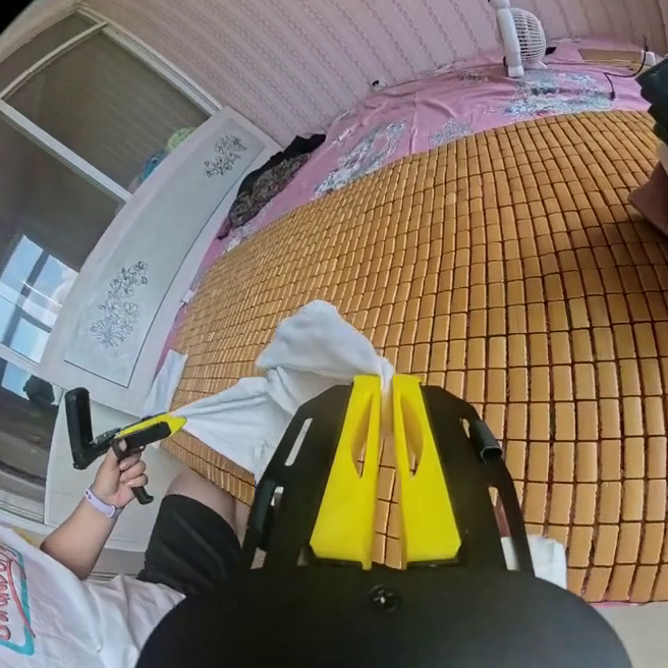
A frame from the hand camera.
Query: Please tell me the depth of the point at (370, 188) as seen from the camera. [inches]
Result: The depth is 27.8 inches.
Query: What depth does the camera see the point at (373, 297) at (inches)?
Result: Its depth is about 19.2 inches.
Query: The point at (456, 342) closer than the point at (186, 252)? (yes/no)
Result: yes
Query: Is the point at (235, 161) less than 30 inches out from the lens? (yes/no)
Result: no
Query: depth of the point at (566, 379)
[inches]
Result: Looks like 8.9 inches.
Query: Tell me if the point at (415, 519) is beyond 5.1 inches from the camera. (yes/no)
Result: no
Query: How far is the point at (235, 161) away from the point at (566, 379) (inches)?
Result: 82.6 inches
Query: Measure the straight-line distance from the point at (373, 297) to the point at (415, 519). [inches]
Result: About 17.6 inches apart.
